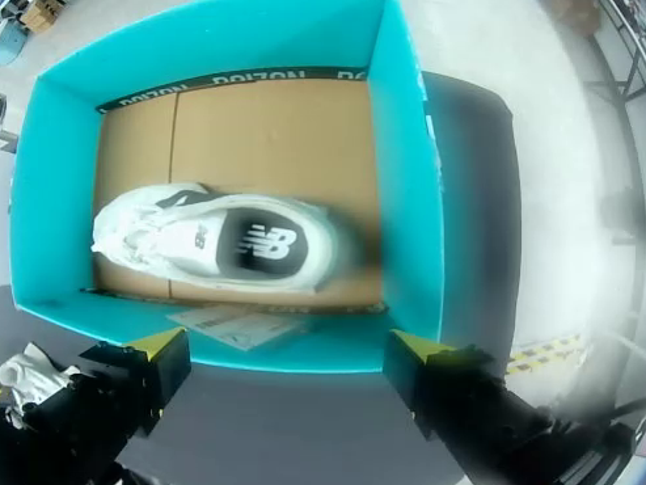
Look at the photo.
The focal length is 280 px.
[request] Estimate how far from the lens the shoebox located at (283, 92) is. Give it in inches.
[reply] Roughly 12.0 inches from the viewpoint.
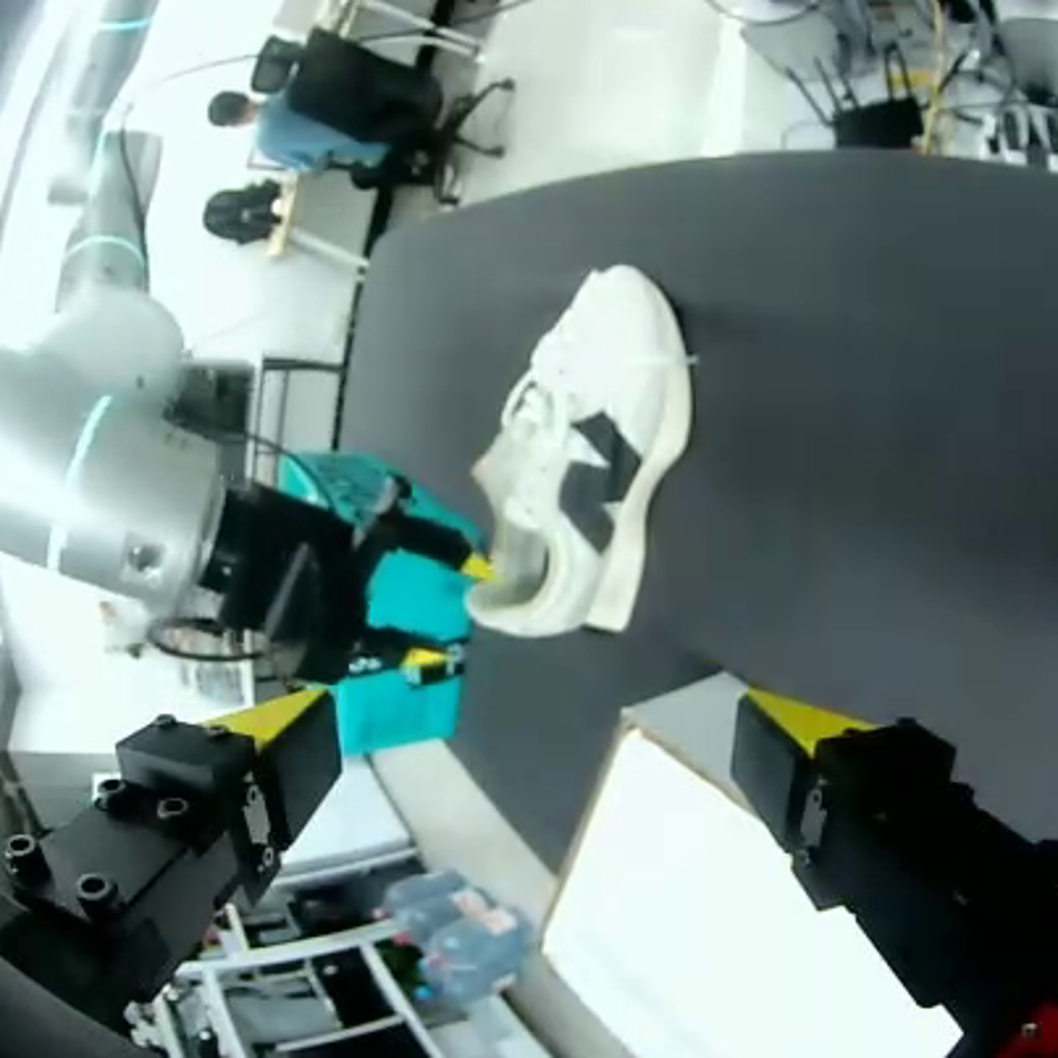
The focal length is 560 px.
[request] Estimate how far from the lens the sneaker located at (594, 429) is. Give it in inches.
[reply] Roughly 15.0 inches from the viewpoint.
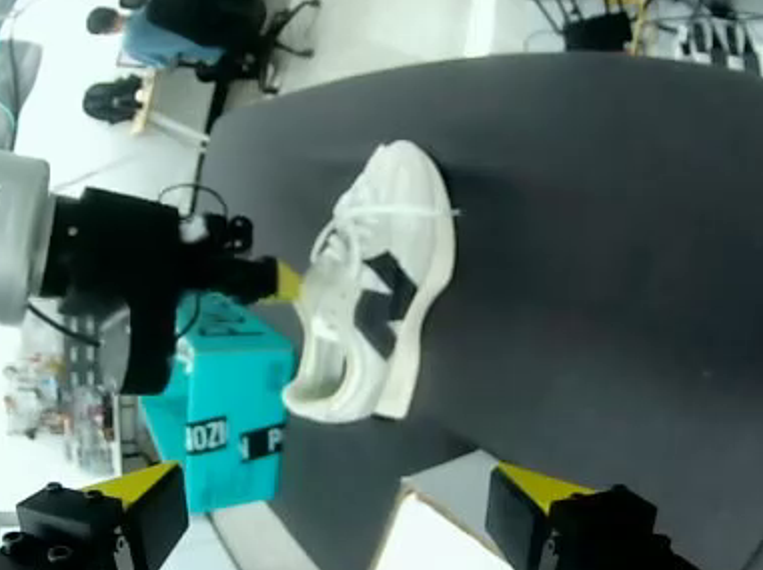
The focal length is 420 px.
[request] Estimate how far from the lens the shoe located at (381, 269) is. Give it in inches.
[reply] Roughly 15.0 inches from the viewpoint.
